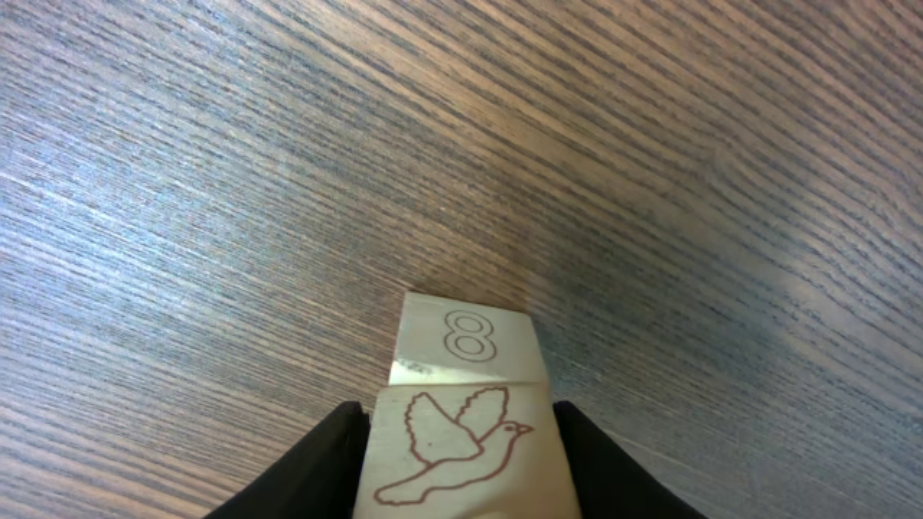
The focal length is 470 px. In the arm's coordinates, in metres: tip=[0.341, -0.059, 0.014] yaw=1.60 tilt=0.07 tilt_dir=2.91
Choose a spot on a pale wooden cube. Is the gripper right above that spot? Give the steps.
Pale wooden cube: pixel (466, 460)
Where the gripper would land: (456, 351)
Offset right in the picture ≈ 0.001 m
Offset up in the picture ≈ 0.014 m, after correcting for the viewing angle (in raw pixels, the point is below the landing spot)
Picture right, in the arm's axes = (cos(yaw), sin(yaw)) = (cos(1.60), sin(1.60)) = (-0.029, 1.000)
Picture up, in the arm's axes = (-sin(yaw), cos(yaw)) = (-1.000, -0.029)
Move = offset right × picture right + offset up × picture up = 0.001 × (-0.029, 1.000) + 0.014 × (-1.000, -0.029) = (-0.014, 0.001) m
Target = tip + move = (0.341, -0.059) + (-0.014, 0.001) = (0.327, -0.058) m
Distance to move = √((-0.014)² + 0.001²) = 0.014 m
Lined up (within 0.02 m)? 0.014 < 0.02, so yes
